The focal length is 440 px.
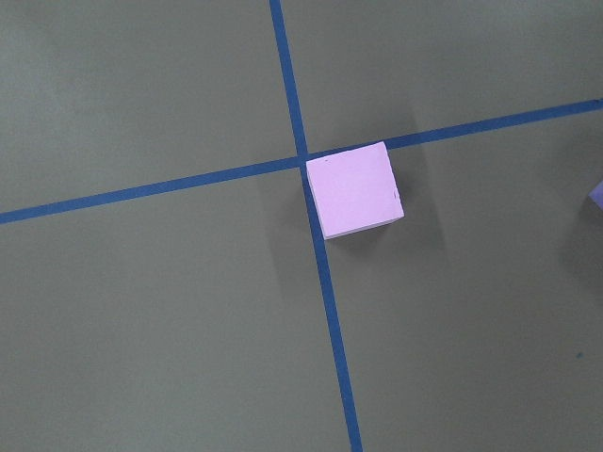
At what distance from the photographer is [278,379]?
0.392m

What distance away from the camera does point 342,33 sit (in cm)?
40.6

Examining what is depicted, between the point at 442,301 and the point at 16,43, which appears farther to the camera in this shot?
the point at 16,43

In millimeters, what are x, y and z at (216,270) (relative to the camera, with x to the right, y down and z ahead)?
(-78, 39, 400)

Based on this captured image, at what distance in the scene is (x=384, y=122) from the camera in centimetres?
40.0

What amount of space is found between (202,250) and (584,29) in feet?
1.322

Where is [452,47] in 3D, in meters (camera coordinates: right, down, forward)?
(0.139, -0.165, 0.400)

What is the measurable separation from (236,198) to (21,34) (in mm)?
267

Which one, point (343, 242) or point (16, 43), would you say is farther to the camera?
point (16, 43)

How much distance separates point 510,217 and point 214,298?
0.276 m

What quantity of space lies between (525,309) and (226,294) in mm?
265

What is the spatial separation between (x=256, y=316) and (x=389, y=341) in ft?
0.396

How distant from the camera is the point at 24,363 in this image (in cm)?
40.5

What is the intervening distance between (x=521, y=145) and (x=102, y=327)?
416mm

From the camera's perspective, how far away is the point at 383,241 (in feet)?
1.293

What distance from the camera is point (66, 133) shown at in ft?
1.359

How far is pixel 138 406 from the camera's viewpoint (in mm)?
397

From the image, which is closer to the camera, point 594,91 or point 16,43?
point 594,91

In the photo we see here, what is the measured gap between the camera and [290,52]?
40.8 cm

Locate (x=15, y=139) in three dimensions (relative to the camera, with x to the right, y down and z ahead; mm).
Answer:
(-274, -84, 417)

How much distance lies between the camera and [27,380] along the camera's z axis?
40.4 cm
